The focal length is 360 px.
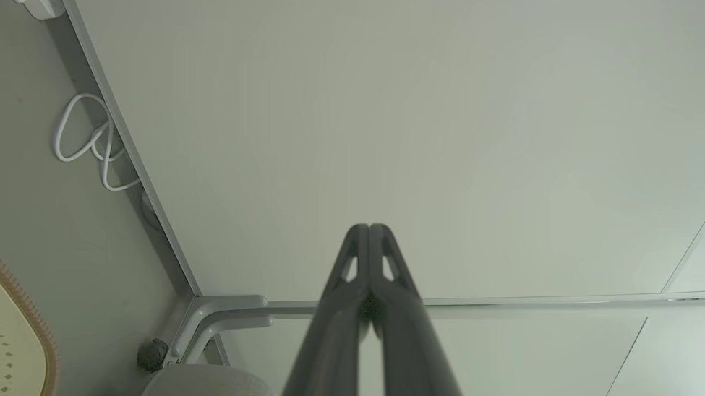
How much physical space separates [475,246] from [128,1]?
776mm

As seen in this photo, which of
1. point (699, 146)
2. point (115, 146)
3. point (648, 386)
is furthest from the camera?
point (648, 386)

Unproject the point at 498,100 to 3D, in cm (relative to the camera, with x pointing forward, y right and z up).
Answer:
(59.9, 25.4, 16.9)

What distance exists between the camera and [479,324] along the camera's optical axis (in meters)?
0.873

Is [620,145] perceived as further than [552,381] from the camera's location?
No

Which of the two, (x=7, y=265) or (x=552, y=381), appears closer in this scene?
(x=7, y=265)

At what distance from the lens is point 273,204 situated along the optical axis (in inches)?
29.56

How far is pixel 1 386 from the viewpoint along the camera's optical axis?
39.5 cm

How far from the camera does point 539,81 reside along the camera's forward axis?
0.575 m

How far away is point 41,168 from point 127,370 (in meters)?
0.442

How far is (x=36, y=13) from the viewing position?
1.891ft

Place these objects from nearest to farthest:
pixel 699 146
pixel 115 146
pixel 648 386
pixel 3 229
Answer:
pixel 3 229 → pixel 699 146 → pixel 115 146 → pixel 648 386

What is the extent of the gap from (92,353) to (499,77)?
0.882 metres

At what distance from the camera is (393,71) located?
1.937 feet

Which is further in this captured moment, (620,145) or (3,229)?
(620,145)

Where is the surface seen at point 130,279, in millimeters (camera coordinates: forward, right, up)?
(777, -474, -175)

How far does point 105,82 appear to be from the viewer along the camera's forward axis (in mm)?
631

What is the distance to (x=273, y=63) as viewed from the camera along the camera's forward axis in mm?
598

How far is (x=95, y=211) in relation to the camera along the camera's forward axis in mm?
694

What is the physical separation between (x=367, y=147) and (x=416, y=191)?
0.447 ft

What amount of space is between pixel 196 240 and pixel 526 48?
76.3 centimetres

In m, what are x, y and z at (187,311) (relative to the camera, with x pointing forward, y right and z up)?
(0.893, -0.408, -0.284)

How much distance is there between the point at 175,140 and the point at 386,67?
414 millimetres
